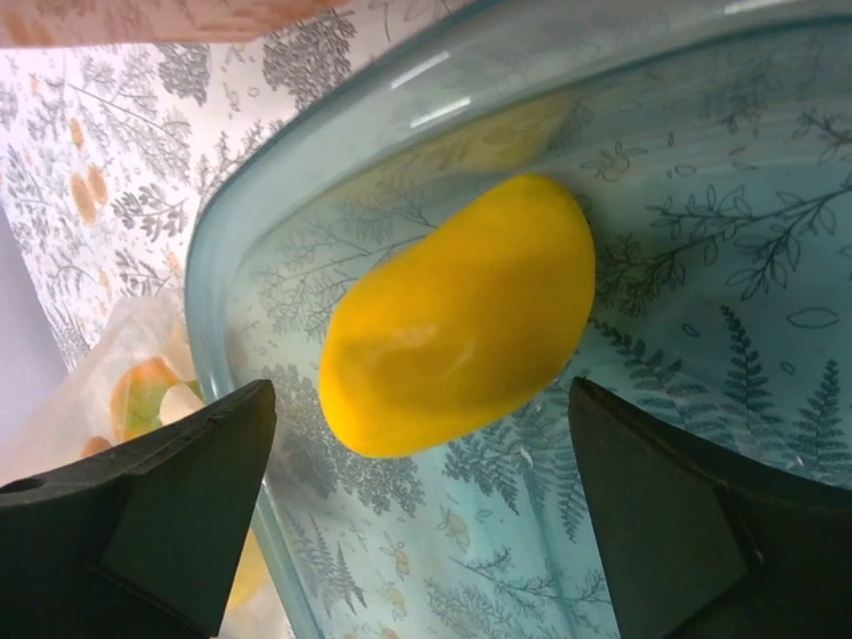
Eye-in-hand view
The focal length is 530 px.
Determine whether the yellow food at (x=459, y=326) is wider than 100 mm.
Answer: no
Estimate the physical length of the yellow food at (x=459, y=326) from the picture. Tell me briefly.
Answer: Measured along its longest side, the yellow food at (x=459, y=326) is about 102 mm.
